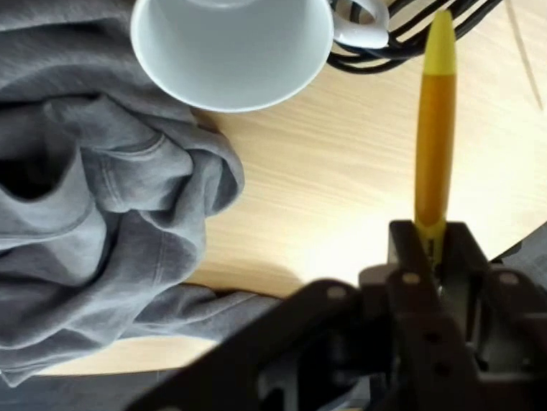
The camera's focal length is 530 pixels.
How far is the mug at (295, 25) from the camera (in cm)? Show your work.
True size ~ 13.1 cm
Endpoints: (130, 25), (387, 25)
Size in the image = 387 - 130 = 257 px
Distance = focal length * true size / size in the image = 530 * 13.1 / 257 = 27.0 cm
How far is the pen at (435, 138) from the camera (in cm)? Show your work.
True size ~ 1.1 cm
Endpoints: (416, 137), (454, 139)
Size in the image = sqrt((454 - 416)**2 + (139 - 137)**2) = 38 px
Distance = focal length * true size / size in the image = 530 * 1.1 / 38 = 15.3 cm
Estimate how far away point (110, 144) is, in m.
0.325
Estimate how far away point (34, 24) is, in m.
0.250
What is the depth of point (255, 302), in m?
0.650
